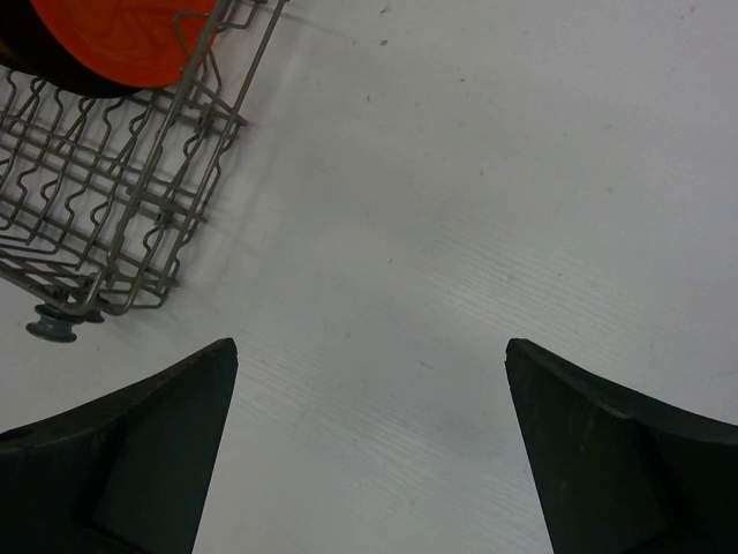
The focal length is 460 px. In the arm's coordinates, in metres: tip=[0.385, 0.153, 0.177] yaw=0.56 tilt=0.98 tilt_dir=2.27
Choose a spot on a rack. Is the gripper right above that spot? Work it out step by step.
Rack: at (108, 181)
Spot straight below the gripper: (422, 342)
Error right in the picture ≈ -0.268 m
Error up in the picture ≈ 0.139 m
Picture right, in the arm's axes = (cos(yaw), sin(yaw)) = (cos(0.56), sin(0.56)) = (0.847, 0.531)
Picture up, in the arm's axes = (-sin(yaw), cos(yaw)) = (-0.531, 0.847)
Move = error right × picture right + error up × picture up = -0.268 × (0.847, 0.531) + 0.139 × (-0.531, 0.847) = (-0.301, -0.025) m
New position = tip + move = (0.385, 0.153) + (-0.301, -0.025) = (0.084, 0.128) m
Length of the move = √((-0.301)² + (-0.025)²) = 0.302 m
Lined up (within 0.02 m)? 0.302 ≥ 0.02, so no
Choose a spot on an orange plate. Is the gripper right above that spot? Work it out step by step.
Orange plate: at (123, 39)
Spot straight below the gripper: (422, 342)
Error right in the picture ≈ -0.212 m
Error up in the picture ≈ 0.225 m
Picture right, in the arm's axes = (cos(yaw), sin(yaw)) = (cos(0.56), sin(0.56)) = (0.847, 0.531)
Picture up, in the arm's axes = (-sin(yaw), cos(yaw)) = (-0.531, 0.847)
Move = error right × picture right + error up × picture up = -0.212 × (0.847, 0.531) + 0.225 × (-0.531, 0.847) = (-0.299, 0.078) m
New position = tip + move = (0.385, 0.153) + (-0.299, 0.078) = (0.086, 0.231) m
Length of the move = √((-0.299)² + 0.078²) = 0.309 m
Lined up (within 0.02 m)? 0.309 ≥ 0.02, so no
